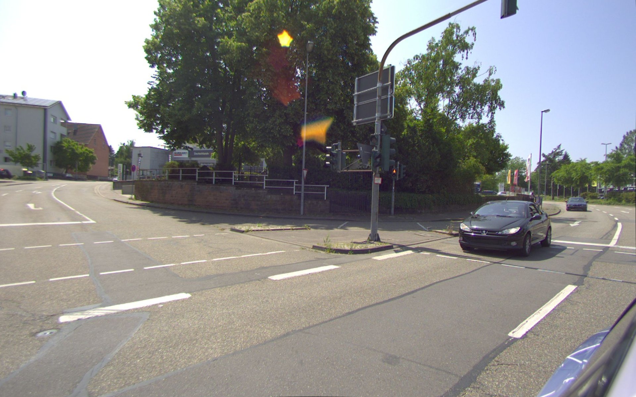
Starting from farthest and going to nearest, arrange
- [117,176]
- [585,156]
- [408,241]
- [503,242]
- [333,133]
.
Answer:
[585,156] > [117,176] > [333,133] > [408,241] > [503,242]

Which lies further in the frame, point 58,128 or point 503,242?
point 58,128

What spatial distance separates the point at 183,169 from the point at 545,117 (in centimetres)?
3648

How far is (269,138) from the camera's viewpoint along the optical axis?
71.4 ft

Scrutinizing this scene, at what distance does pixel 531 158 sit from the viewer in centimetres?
5515

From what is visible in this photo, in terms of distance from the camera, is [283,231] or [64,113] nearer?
[283,231]

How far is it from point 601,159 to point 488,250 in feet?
197

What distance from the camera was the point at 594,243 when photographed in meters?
10.2

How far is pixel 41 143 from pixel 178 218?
6259cm

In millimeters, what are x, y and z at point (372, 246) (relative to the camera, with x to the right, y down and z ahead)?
(1612, 1355, 8982)

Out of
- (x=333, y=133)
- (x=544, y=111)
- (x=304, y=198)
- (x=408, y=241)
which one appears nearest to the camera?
(x=408, y=241)

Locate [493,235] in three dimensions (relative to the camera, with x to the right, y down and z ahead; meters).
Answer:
(4.63, 1.00, 8.48)

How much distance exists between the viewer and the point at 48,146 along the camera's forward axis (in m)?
62.3

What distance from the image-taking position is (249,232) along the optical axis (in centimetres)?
1231

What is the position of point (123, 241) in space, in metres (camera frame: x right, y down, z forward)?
(-5.54, 1.31, 9.56)

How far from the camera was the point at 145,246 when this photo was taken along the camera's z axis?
8.89 meters

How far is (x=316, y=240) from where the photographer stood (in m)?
10.6

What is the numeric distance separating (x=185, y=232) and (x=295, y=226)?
4215 millimetres

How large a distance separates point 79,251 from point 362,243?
7.22 meters

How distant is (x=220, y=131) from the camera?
29350 mm

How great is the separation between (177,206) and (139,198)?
22.1ft

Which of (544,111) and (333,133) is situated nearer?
(333,133)

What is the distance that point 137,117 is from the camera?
26.9 metres
